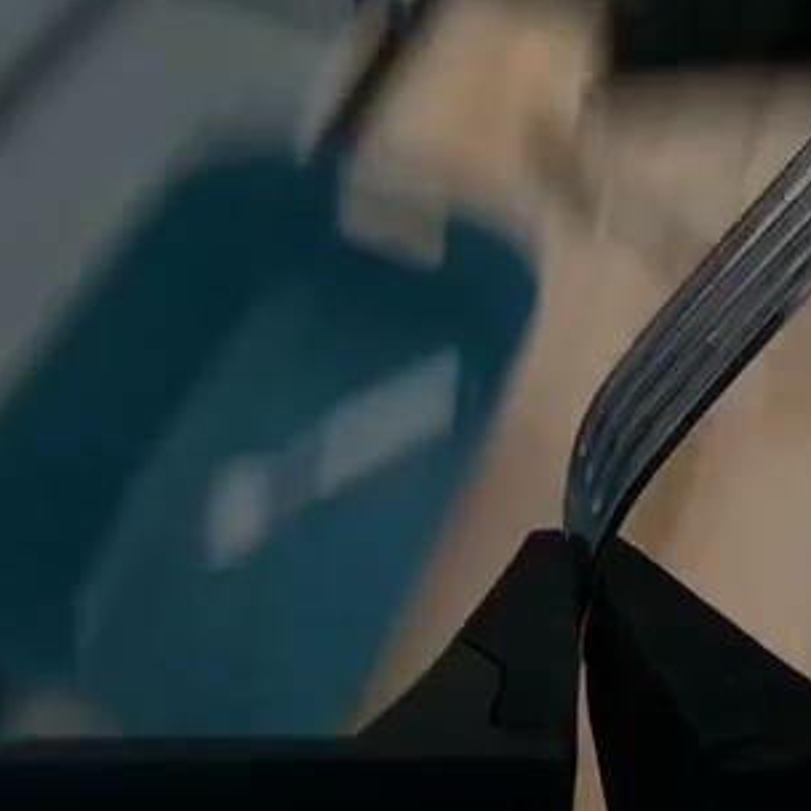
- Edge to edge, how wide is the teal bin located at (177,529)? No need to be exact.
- around 8 inches
